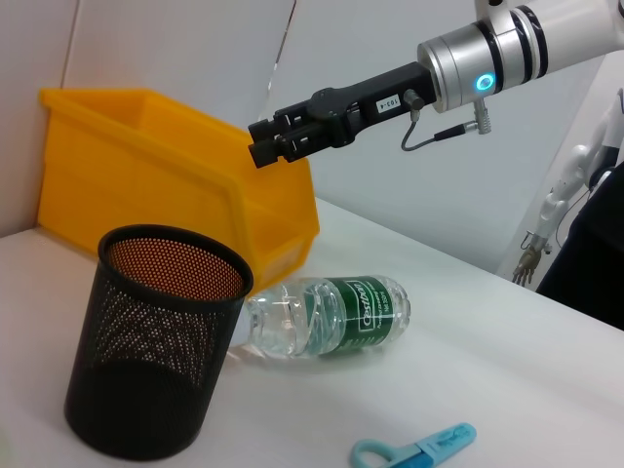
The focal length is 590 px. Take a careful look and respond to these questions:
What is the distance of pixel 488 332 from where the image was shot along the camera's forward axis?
2.042 feet

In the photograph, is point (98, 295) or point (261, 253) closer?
point (98, 295)

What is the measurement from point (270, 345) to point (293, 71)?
50.6 centimetres

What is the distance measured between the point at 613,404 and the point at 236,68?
1.812 feet

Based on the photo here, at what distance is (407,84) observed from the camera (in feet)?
1.440

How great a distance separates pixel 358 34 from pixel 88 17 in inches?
16.25

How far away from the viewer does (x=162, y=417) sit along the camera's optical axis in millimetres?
316

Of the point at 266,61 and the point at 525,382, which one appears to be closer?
the point at 525,382

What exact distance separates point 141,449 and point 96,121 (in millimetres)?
254

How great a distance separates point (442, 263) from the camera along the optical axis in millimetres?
772

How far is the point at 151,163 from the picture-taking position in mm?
447

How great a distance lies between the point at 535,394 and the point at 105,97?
1.519 ft

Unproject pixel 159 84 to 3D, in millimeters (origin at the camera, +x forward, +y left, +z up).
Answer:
(603, 147, 154)

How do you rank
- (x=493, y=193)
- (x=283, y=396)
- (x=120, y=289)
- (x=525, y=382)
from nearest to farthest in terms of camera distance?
(x=120, y=289)
(x=283, y=396)
(x=525, y=382)
(x=493, y=193)

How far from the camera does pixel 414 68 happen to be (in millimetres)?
443

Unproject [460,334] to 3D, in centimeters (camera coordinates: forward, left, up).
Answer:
(59.5, -15.5, -9.8)

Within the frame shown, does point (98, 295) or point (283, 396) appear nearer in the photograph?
point (98, 295)

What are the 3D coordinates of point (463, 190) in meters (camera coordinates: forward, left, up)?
(0.818, -0.217, 0.063)

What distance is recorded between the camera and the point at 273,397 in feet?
1.341

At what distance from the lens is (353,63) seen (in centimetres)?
80.9

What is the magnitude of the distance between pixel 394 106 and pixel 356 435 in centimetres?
23.8

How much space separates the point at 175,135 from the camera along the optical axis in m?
0.580

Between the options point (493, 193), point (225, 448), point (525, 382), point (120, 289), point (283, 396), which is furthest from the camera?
point (493, 193)
